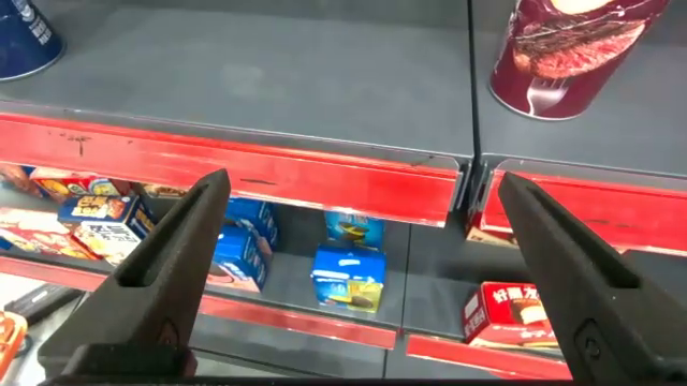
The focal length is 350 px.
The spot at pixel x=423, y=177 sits 21.1 cm from the camera.
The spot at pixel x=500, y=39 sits 27.1 cm from the camera.
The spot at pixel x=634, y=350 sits 6.5 cm from the camera.
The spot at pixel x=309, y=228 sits 65.8 cm from the camera.
